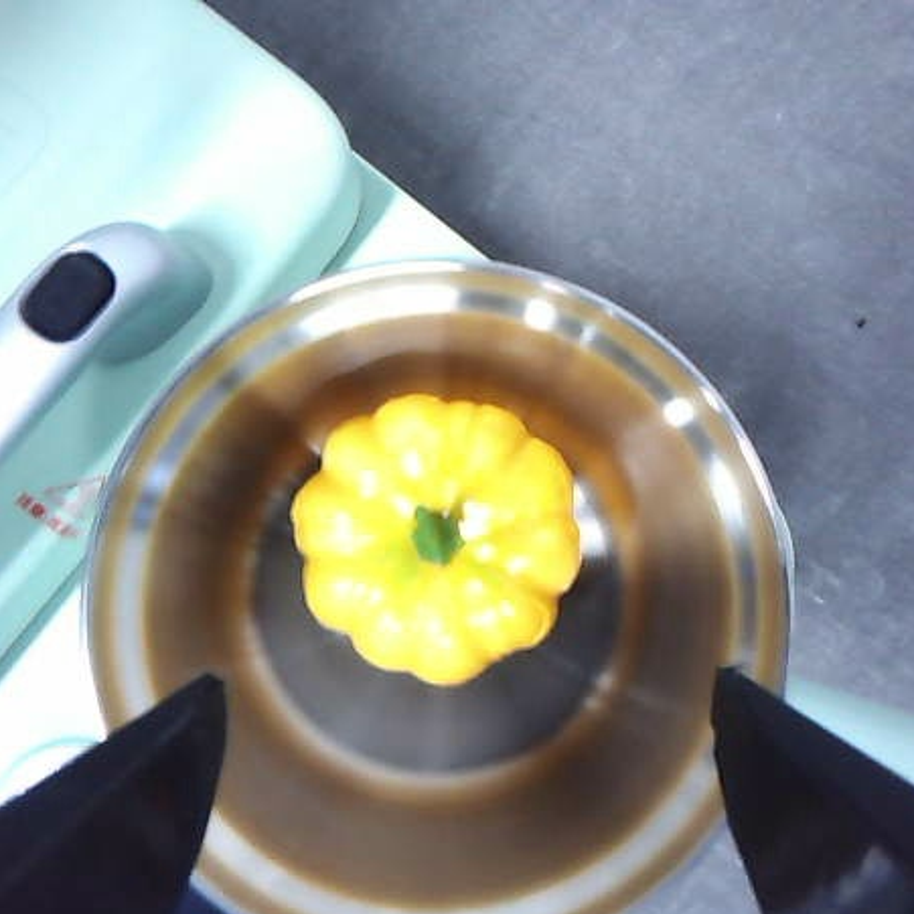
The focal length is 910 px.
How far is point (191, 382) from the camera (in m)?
0.20
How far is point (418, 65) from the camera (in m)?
0.35
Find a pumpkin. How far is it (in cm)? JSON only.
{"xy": [436, 536], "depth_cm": 23.3}
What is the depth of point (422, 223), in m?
0.29
